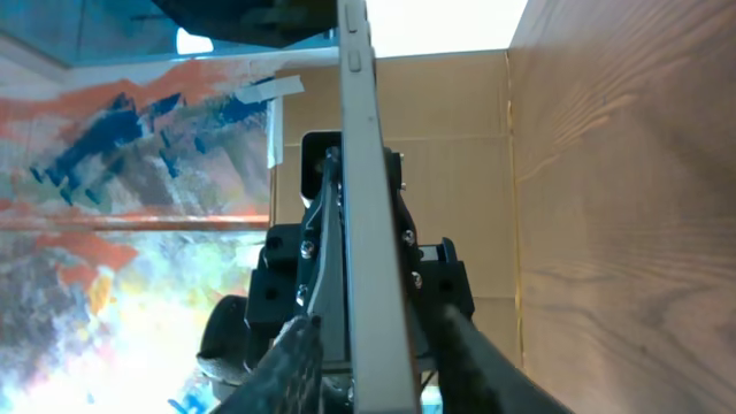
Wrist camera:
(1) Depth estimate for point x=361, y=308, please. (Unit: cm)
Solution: 7.9 cm
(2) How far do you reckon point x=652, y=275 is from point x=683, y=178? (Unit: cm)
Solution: 9.9 cm
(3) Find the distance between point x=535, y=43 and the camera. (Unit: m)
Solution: 0.696 m
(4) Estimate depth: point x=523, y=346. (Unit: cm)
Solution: 79.5 cm
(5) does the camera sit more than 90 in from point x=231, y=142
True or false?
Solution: False
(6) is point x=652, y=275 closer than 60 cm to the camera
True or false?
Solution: True
